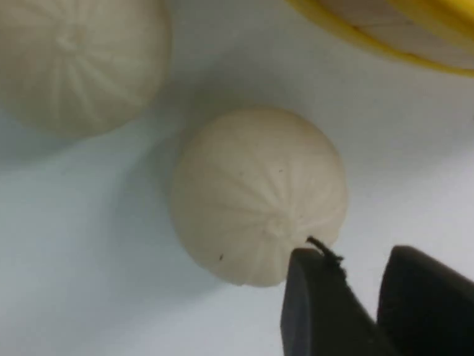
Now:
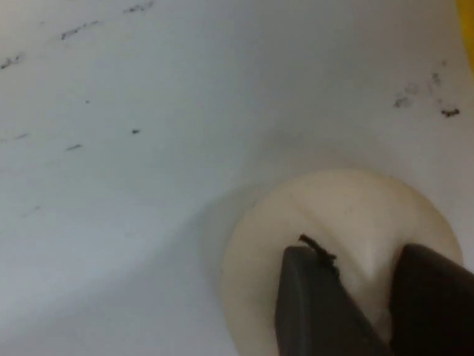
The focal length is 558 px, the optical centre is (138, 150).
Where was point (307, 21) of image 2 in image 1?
out of view
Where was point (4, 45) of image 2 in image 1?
out of view
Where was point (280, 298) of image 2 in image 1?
on the gripper
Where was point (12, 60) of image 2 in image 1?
out of view
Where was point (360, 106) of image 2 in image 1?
out of view
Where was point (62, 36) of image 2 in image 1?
out of view
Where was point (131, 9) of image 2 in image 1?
out of view
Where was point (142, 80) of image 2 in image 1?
out of view
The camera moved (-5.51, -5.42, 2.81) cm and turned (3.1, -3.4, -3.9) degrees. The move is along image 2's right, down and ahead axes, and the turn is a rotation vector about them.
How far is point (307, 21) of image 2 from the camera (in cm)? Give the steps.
Match in image 1: out of view, so can't triangulate
Estimated depth ~ 13.7 cm
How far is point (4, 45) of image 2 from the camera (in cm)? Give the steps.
Match in image 1: out of view, so can't triangulate
Estimated depth ~ 13.6 cm
